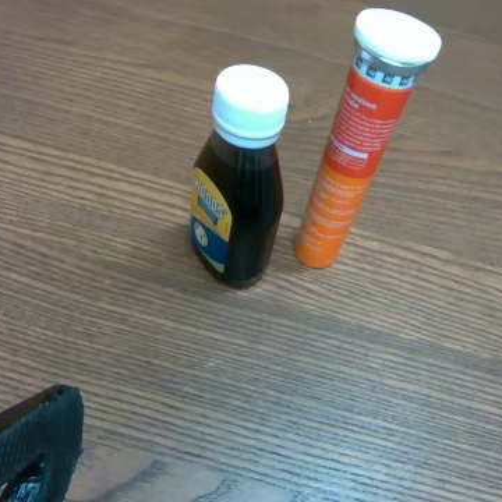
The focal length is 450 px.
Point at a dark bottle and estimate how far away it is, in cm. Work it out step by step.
Position in the image: (237, 195)
Opposite edges: (194, 172), (280, 178)
Size in pixels = √((280 − 194)² + (178 − 172)²) = 86 px
True size ≈ 4.0 cm
Distance = focal length × true size ÷ size in pixels = 450 × 4.0 ÷ 86 = 20.9 cm
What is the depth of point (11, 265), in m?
0.232
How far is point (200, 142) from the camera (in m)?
0.320
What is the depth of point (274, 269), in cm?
26.5
